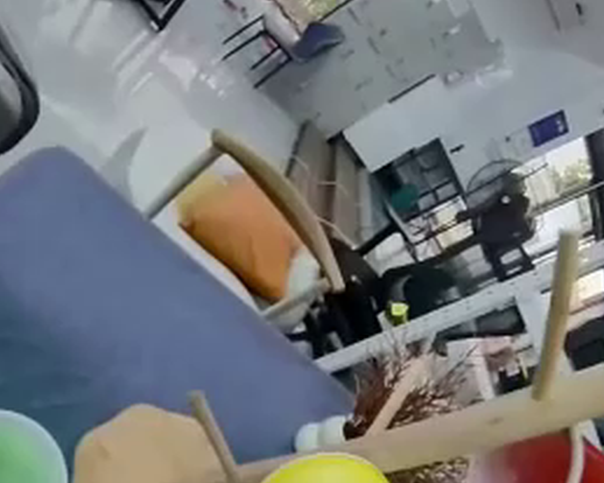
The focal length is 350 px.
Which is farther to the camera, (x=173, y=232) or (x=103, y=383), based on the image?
(x=173, y=232)

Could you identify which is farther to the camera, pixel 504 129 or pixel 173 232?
pixel 504 129

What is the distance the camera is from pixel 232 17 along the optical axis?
2880 mm

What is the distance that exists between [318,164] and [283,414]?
263.0cm

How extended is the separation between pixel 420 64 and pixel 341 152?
1.054m

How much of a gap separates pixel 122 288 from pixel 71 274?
0.177 feet

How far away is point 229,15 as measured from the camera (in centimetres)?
287.1

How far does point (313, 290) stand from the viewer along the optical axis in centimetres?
74.4

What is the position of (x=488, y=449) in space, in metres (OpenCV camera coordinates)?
(0.080, 0.086, 0.120)

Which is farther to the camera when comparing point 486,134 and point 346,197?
point 486,134

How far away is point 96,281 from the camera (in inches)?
12.69

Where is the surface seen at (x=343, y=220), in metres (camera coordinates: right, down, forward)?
(0.294, -0.153, 2.512)

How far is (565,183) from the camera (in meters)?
3.863

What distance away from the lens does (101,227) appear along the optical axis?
35.7cm

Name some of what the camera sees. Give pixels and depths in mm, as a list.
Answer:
- tree (507,421): 117 mm

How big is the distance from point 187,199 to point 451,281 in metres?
1.140

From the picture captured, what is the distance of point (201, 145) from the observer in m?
1.432

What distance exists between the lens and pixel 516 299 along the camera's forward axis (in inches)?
28.50
